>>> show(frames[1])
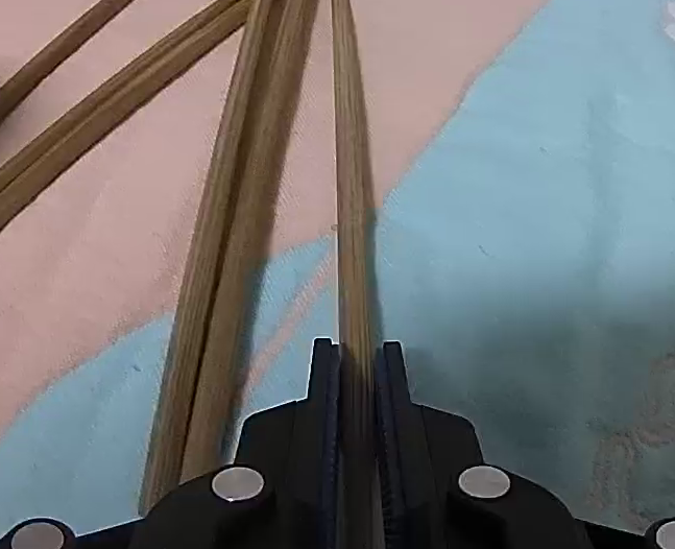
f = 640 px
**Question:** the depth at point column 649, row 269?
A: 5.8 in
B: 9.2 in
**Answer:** A

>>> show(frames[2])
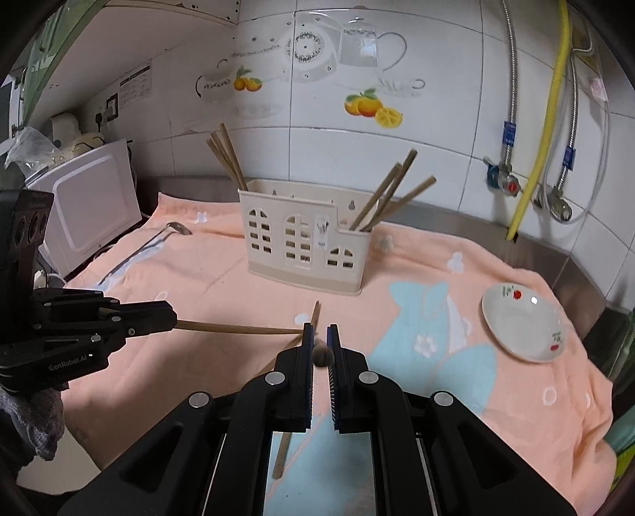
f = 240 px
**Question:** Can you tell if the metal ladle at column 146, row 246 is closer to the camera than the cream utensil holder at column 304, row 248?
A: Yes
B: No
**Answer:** B

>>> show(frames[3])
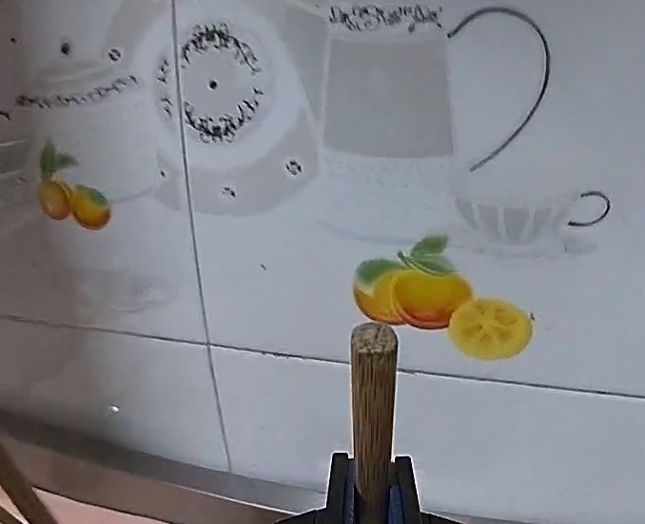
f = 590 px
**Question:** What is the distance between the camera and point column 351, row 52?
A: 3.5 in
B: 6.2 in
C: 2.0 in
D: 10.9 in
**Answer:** D

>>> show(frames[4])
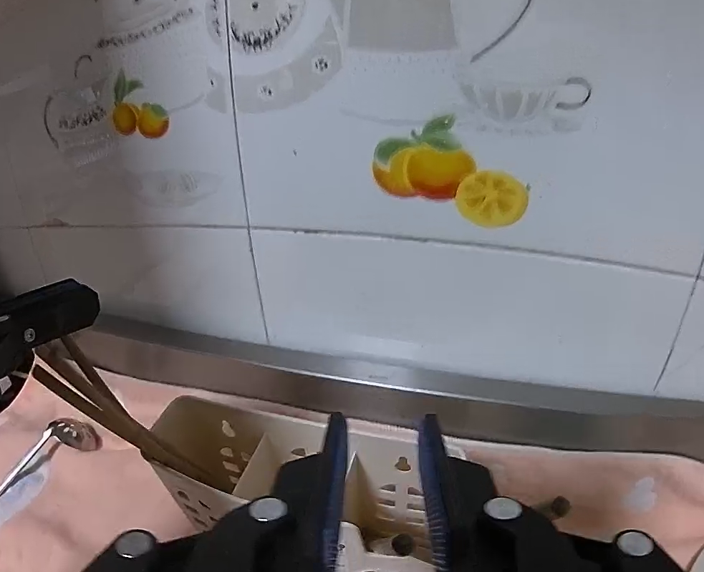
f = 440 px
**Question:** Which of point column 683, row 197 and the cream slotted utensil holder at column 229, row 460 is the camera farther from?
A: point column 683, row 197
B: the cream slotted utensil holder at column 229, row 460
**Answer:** B

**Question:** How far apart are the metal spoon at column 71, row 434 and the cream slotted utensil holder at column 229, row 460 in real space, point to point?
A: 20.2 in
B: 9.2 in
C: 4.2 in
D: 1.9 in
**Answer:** B

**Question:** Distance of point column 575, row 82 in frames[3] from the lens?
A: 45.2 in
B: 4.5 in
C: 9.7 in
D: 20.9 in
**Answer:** C

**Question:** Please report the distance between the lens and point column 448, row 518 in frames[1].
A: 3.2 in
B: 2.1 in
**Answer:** A

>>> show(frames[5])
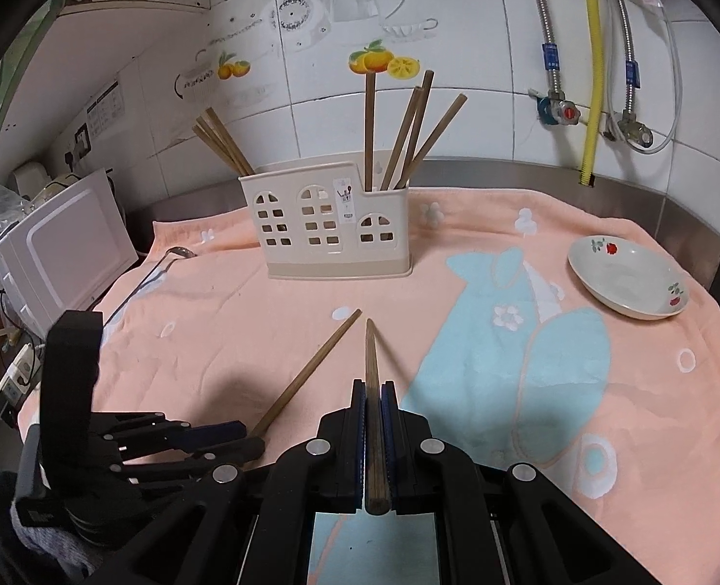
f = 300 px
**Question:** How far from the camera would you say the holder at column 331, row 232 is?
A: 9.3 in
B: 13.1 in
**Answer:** B

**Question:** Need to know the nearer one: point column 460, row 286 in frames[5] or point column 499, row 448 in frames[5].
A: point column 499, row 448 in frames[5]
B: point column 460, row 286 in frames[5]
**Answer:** A

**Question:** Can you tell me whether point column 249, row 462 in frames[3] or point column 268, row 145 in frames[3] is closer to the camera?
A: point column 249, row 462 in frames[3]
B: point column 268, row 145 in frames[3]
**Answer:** B

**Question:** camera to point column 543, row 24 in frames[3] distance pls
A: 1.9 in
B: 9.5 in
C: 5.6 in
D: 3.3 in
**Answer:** B

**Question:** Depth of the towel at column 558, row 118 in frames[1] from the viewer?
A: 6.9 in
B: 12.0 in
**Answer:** A

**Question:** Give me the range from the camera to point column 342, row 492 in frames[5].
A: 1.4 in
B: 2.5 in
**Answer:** B

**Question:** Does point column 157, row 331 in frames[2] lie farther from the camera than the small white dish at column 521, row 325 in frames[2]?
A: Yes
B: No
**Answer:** B

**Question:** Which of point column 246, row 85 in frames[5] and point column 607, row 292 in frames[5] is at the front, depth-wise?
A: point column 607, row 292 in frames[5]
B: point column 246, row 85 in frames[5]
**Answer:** A

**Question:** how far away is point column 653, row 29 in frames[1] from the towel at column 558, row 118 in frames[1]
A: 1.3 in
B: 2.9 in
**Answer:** B

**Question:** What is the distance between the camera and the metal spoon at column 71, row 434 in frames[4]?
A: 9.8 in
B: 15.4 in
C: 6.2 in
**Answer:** B

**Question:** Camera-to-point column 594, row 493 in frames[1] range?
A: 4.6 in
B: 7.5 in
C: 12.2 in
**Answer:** A

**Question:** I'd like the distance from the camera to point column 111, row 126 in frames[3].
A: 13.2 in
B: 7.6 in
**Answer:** A

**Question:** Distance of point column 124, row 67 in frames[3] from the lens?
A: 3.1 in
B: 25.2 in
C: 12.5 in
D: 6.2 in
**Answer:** C

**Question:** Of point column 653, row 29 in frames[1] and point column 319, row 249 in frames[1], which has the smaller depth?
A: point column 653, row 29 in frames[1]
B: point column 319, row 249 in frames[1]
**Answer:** B

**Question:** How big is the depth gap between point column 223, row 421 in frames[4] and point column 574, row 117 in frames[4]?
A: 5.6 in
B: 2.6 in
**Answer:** B

